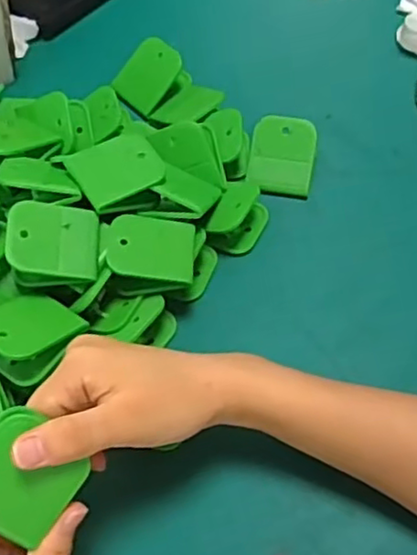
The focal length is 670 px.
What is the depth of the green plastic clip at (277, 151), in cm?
48.9
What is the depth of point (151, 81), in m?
0.523
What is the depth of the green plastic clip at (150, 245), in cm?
43.3
